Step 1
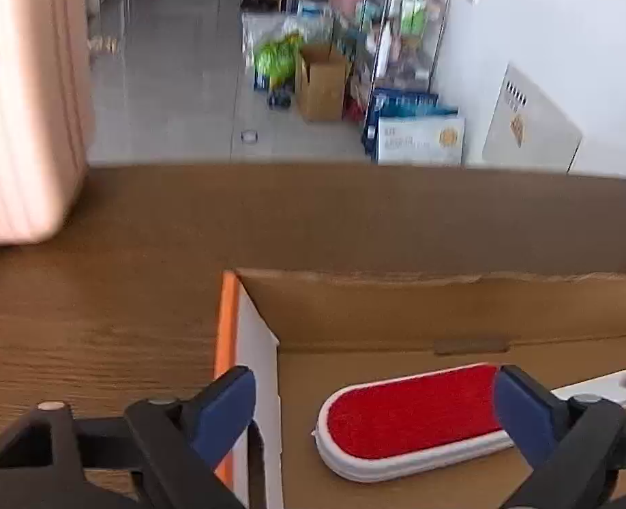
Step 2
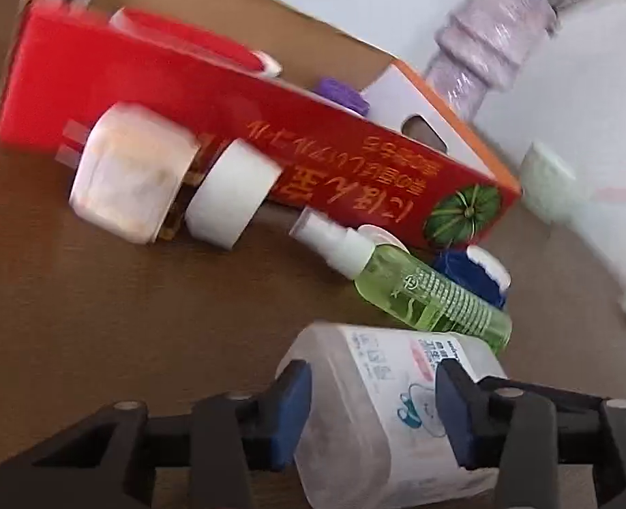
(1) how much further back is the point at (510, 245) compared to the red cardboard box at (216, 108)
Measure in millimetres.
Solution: 243
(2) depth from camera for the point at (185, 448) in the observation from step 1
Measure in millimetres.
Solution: 83
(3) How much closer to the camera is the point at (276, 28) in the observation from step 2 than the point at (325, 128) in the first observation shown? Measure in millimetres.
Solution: 1750
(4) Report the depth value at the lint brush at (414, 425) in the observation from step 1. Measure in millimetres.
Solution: 261
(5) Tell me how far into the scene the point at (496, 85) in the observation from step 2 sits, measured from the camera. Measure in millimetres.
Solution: 661
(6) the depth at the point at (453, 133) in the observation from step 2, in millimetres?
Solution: 401
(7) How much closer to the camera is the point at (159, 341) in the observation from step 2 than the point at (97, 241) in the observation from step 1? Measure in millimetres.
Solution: 219
